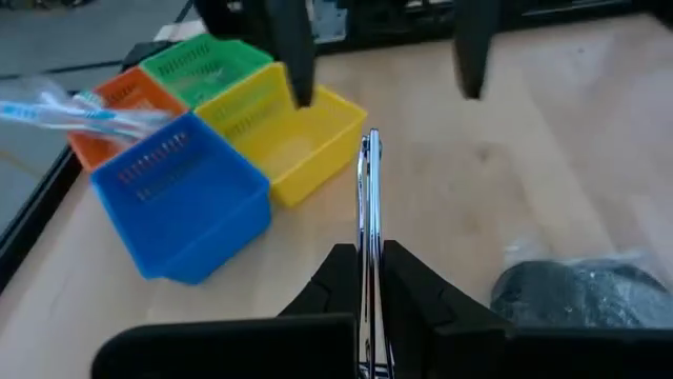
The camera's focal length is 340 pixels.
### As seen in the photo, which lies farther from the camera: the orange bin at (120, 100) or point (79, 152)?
the orange bin at (120, 100)

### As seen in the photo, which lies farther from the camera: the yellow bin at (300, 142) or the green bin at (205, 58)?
the green bin

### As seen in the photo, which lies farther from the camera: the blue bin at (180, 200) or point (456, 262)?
the blue bin at (180, 200)

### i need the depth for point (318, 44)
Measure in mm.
475 mm

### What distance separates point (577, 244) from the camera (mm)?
259 mm

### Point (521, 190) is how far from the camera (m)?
0.30 m

